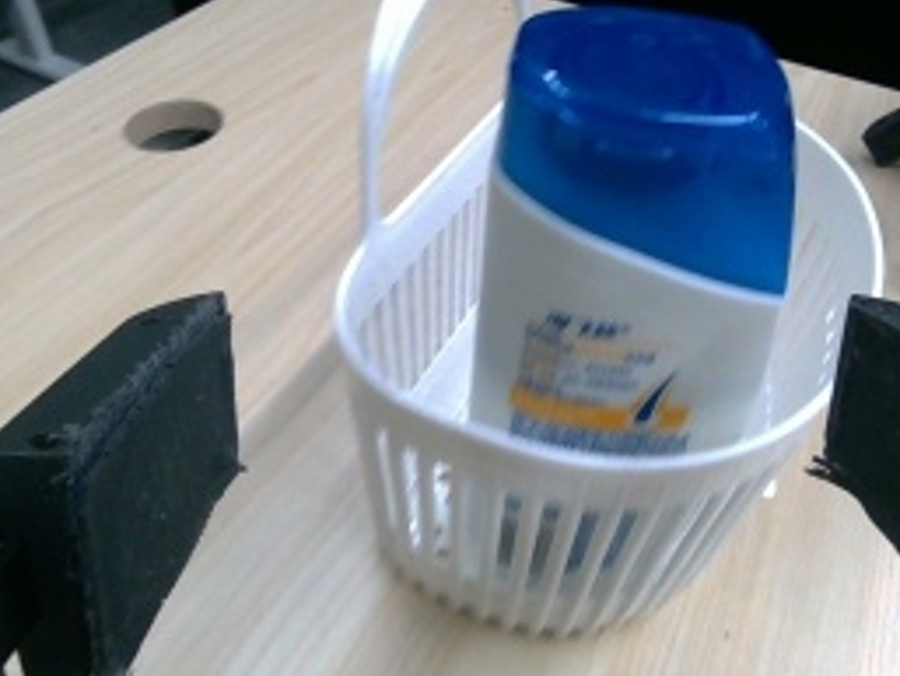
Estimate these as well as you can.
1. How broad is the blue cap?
About 43 mm
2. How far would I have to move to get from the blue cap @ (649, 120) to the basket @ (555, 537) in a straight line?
About 99 mm
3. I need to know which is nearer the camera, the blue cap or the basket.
The blue cap
